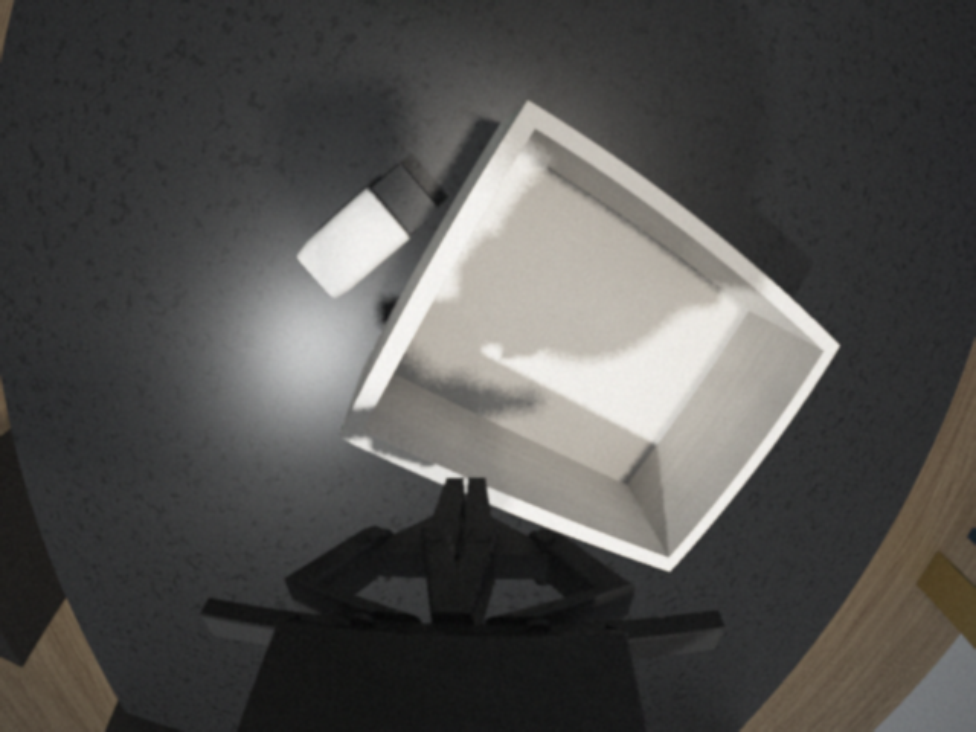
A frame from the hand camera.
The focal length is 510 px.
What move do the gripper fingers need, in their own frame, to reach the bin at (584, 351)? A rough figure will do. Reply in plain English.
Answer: Seen from the gripper's frame, the fingertips reach the bin by moving 0.04 m right, 0.01 m up and 0.07 m forward.
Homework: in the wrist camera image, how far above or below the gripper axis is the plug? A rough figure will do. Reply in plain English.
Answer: According to the wrist camera, the plug sits relative to the claw's center line at 0.06 m up.
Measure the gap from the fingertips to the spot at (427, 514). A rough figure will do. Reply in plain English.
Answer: The Euclidean distance from the gripper fingertips to the spot at (427, 514) is 0.09 m.
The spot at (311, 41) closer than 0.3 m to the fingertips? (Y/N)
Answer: Y.
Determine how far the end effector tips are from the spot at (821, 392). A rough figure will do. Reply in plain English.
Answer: The spot at (821, 392) sits 0.20 m from the gripper's fingertips.
